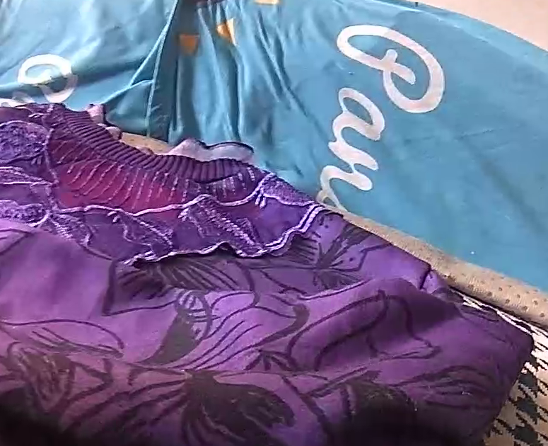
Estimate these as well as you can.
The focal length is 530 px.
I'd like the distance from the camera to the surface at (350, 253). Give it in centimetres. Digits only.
29.1
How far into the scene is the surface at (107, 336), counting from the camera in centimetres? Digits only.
20.4
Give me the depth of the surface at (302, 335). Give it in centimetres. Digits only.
19.1
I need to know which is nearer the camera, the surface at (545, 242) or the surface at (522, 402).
surface at (522, 402)
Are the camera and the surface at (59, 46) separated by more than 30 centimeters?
Yes.
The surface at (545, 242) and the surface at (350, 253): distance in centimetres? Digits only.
15.9
